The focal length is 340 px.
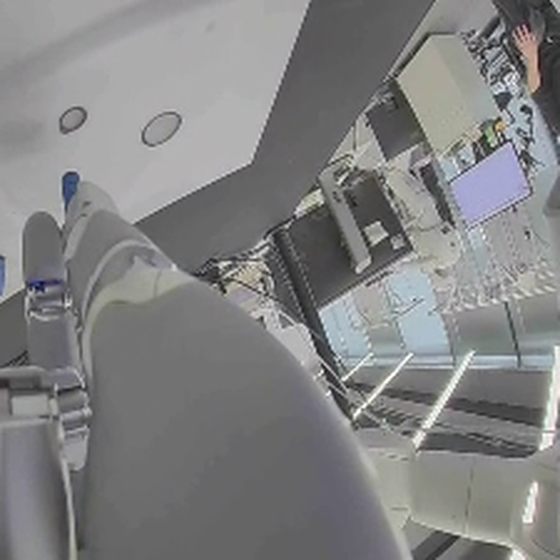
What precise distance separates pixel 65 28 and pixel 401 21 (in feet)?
0.723

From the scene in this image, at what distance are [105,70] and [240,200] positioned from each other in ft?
0.847

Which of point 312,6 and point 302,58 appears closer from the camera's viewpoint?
point 312,6

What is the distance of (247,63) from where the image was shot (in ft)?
0.544

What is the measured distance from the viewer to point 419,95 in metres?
2.022

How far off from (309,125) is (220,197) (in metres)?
0.101

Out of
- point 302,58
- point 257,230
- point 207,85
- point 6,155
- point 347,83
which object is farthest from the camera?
point 257,230

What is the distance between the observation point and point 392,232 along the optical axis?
1.417m

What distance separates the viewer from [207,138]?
0.668ft

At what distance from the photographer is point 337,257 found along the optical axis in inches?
53.56

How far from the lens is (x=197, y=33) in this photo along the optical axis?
0.413 feet

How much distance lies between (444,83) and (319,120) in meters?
2.009

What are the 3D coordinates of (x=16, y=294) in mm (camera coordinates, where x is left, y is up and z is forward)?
(217, -5, 220)

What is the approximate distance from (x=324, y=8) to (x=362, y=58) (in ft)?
0.264

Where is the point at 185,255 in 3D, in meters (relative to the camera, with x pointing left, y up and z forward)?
(0.123, 0.027, 0.431)

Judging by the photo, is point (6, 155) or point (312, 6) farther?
point (312, 6)

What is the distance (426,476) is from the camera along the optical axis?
43.0 centimetres

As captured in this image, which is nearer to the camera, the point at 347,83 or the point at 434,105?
the point at 347,83

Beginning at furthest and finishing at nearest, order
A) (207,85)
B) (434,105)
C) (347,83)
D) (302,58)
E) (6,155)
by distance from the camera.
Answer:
(434,105) → (347,83) → (302,58) → (207,85) → (6,155)

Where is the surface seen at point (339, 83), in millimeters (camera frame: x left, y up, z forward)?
(-52, 121, 254)

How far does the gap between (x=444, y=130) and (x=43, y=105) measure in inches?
90.43

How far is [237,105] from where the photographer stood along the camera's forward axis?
194mm

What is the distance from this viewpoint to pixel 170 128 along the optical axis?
168 millimetres
